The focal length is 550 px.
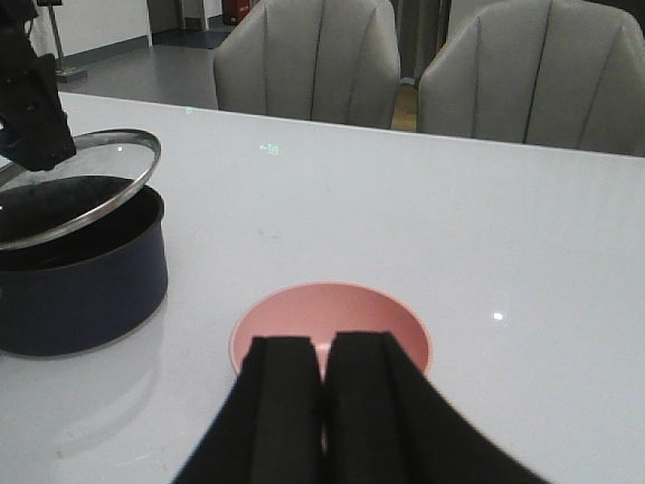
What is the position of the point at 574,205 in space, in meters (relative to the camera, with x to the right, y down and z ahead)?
(0.305, -0.045, 0.679)

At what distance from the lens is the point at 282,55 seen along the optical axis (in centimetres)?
138.2

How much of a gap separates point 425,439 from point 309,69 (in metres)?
1.399

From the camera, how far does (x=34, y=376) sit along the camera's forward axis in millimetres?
419

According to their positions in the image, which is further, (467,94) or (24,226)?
(467,94)

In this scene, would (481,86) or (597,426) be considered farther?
(481,86)

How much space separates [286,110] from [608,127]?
2.440 ft

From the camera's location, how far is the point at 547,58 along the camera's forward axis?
1.195m

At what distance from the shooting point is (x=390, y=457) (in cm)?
7.9

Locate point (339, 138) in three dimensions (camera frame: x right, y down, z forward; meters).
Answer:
(0.027, -0.167, 0.882)

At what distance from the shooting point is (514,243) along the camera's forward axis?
1.974 ft

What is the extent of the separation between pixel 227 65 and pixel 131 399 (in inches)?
42.89

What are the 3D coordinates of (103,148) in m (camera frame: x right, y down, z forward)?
(-0.202, -0.087, 0.503)

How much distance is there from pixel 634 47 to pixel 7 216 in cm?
113.2

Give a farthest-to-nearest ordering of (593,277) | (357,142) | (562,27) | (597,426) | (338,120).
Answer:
(338,120), (562,27), (357,142), (593,277), (597,426)

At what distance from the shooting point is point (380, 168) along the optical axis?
77.5 centimetres

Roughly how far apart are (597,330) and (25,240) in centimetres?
46.2

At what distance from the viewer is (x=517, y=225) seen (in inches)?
24.95

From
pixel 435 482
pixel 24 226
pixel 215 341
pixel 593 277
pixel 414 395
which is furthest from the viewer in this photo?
pixel 593 277

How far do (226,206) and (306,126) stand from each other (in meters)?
0.316

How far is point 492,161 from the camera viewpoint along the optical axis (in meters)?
0.797

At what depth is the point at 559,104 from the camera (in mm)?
1195

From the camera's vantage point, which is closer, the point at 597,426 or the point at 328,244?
the point at 597,426
